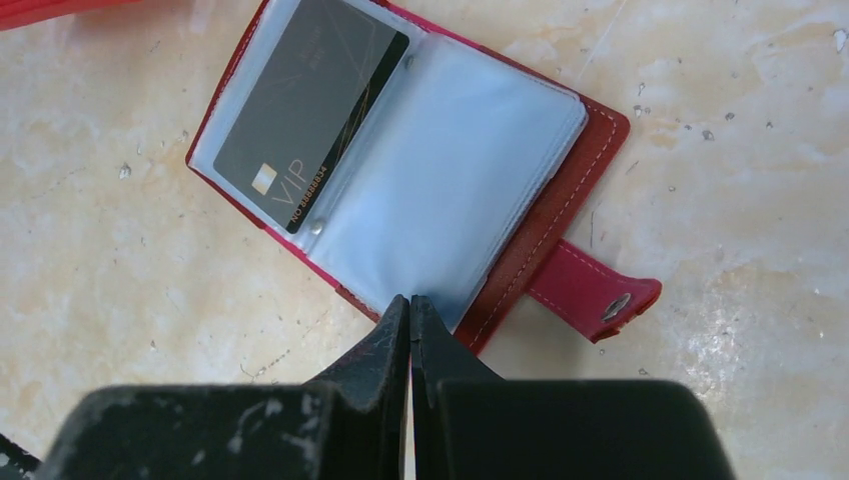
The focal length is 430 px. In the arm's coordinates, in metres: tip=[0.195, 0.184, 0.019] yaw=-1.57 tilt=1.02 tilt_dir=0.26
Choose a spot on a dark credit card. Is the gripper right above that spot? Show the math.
Dark credit card: pixel (340, 50)
Spot straight below the gripper: (424, 301)
Offset right in the image ≈ -0.029 m
Offset up in the image ≈ 0.095 m
Image right, in the arm's axes = (cos(yaw), sin(yaw)) = (cos(-1.57), sin(-1.57)) = (0.001, -1.000)
Image up, in the arm's axes = (-sin(yaw), cos(yaw)) = (1.000, 0.001)
Move = offset right · image right + offset up · image up = -0.029 · (0.001, -1.000) + 0.095 · (1.000, 0.001) = (0.095, 0.029) m
Target = tip + move = (0.195, 0.184) + (0.095, 0.029) = (0.290, 0.213) m
Distance to move = √(0.095² + 0.029²) = 0.099 m
Lined up (within 0.02 m)? 0.099 ≥ 0.02, so no
